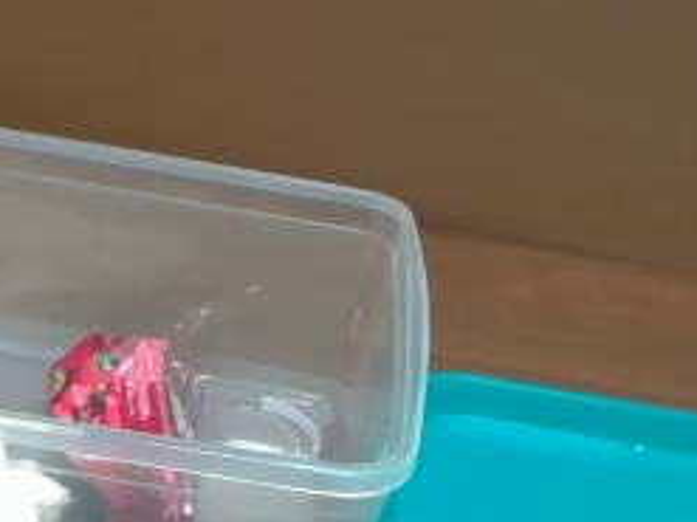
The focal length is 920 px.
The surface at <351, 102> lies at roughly 60 cm from the camera.
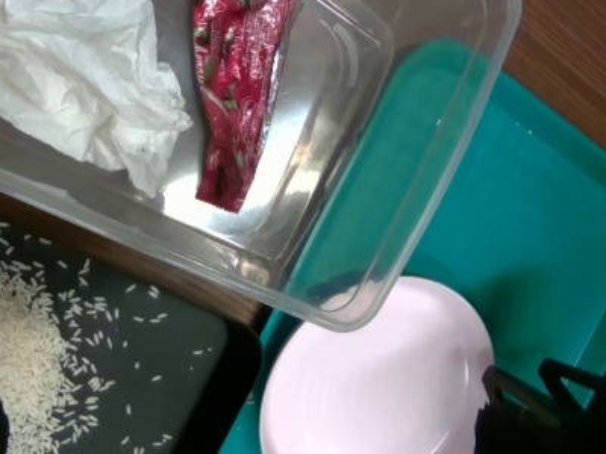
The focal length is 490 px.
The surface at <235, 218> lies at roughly 31 cm from the camera.
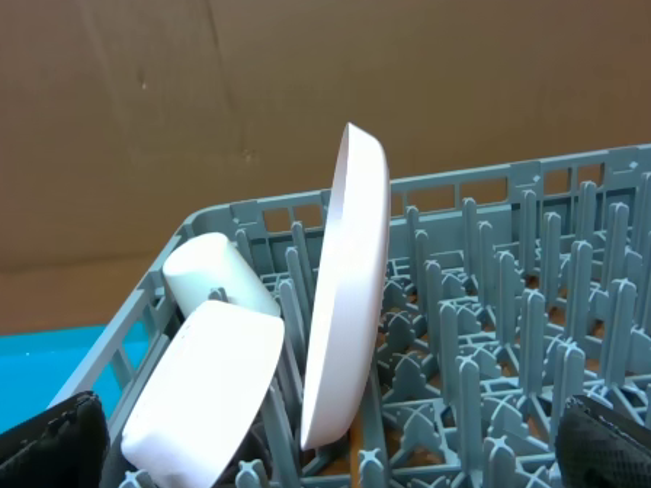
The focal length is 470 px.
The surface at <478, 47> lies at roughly 52 cm from the camera.
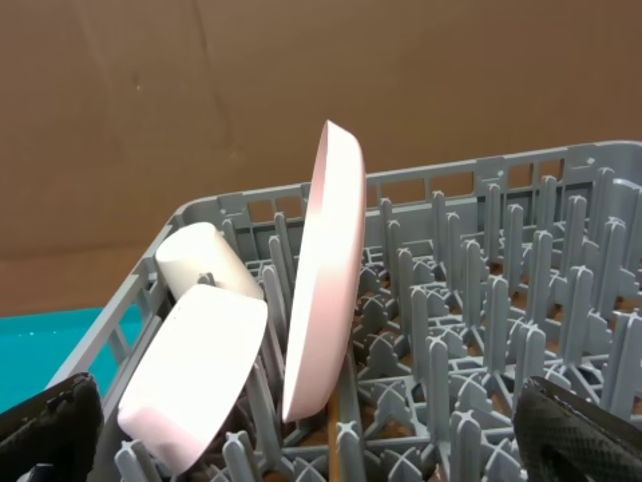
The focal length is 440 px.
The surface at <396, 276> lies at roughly 42 cm from the camera.
